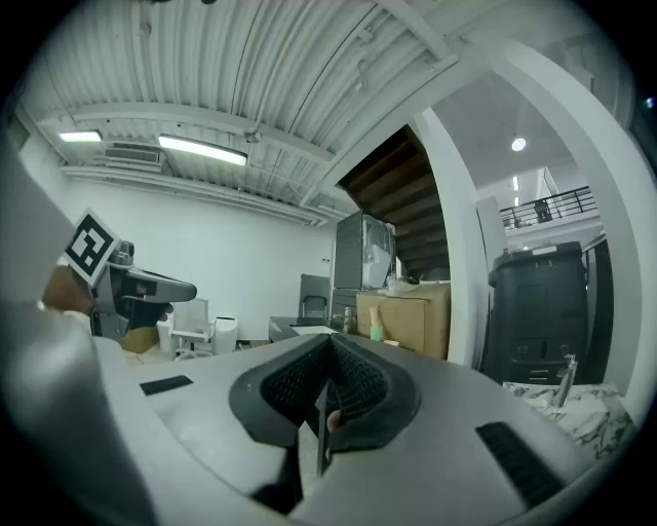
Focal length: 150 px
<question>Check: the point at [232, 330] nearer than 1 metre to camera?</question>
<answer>no</answer>
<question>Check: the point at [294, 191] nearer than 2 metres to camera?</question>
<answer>no</answer>
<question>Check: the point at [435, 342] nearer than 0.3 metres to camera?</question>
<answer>no</answer>
